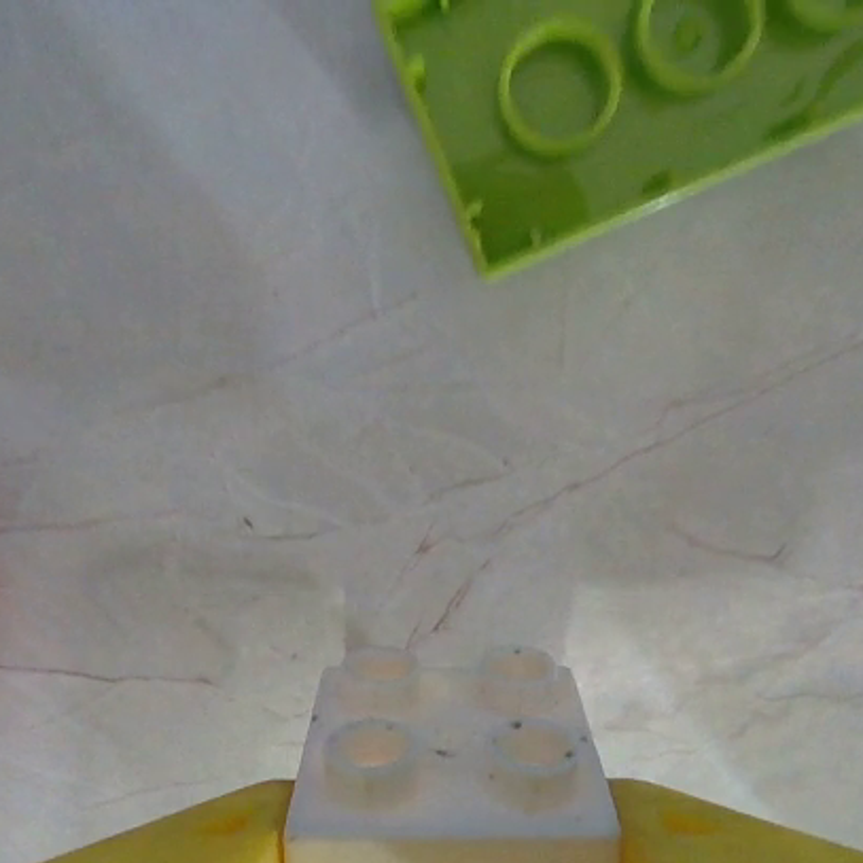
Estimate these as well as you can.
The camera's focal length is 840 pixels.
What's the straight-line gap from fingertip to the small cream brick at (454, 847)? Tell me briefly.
Measured from the fingertips, the small cream brick at (454, 847) is 0.015 meters away.
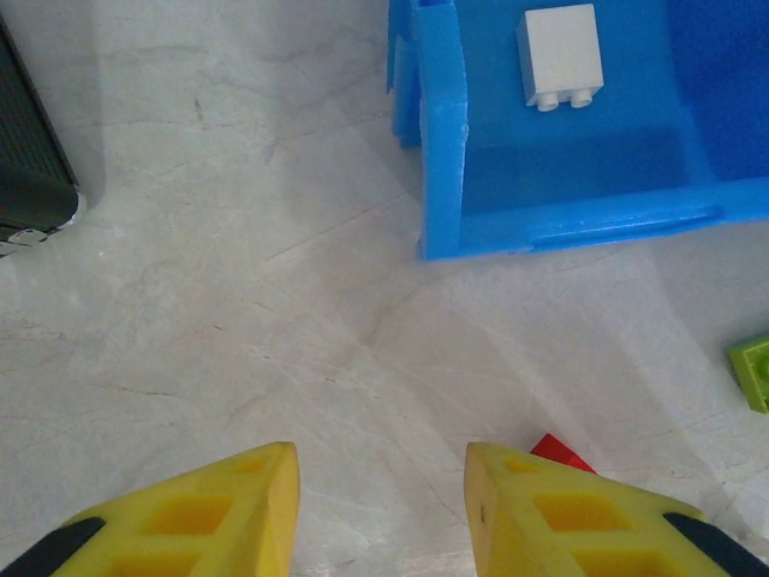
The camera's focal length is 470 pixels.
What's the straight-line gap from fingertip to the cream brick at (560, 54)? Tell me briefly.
Measured from the fingertips, the cream brick at (560, 54) is 0.203 meters away.
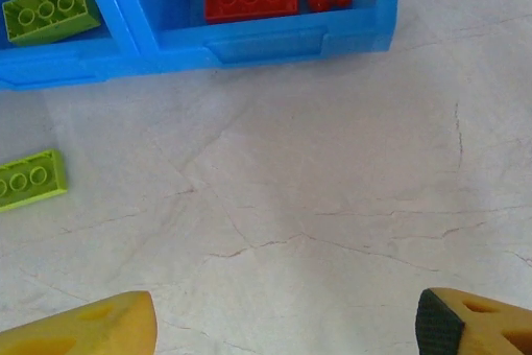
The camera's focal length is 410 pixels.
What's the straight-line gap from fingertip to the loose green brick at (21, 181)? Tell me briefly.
Measured from the fingertips, the loose green brick at (21, 181) is 0.281 meters away.
